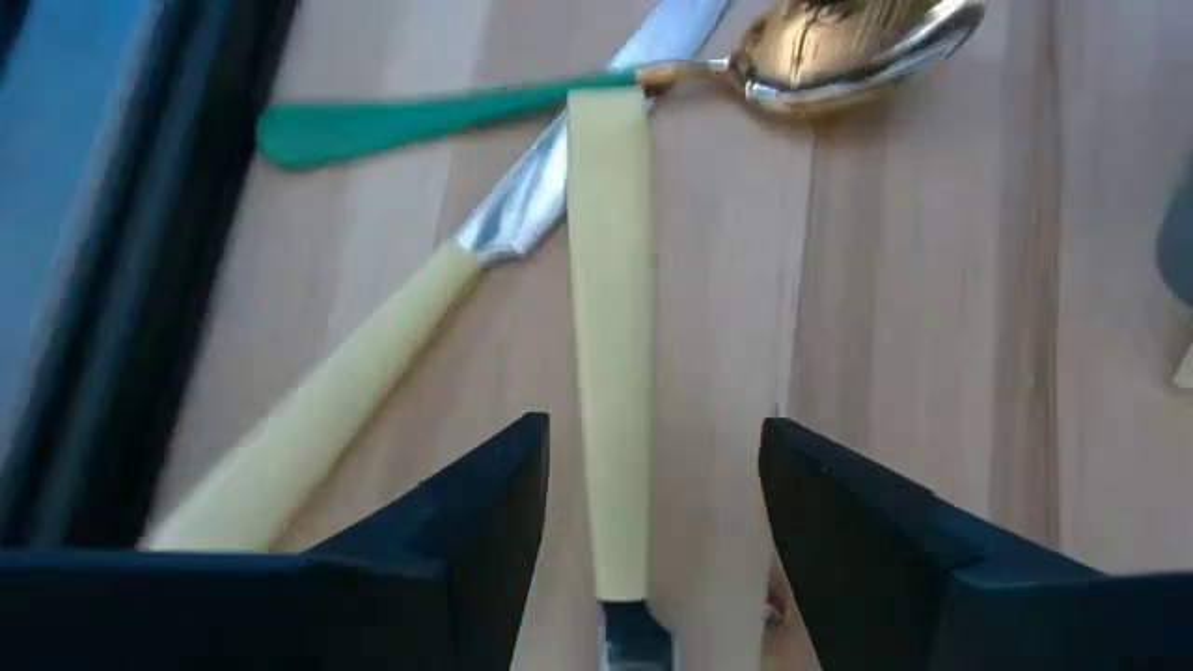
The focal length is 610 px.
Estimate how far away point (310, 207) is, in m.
0.148
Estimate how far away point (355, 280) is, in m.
0.143
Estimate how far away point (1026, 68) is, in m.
0.144
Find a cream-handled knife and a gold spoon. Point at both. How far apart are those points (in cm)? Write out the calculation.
Cream-handled knife: pixel (243, 504), depth ≈ 12.0 cm
Gold spoon: pixel (826, 53), depth ≈ 13.4 cm
Gap across the image ≈ 15.6 cm
Depth gap = 13.4 − 12.0 = 1.4 cm
Total distance = √(gap across the image² + depth gap²) = √(15.6² + 1.4²) = 15.7 cm
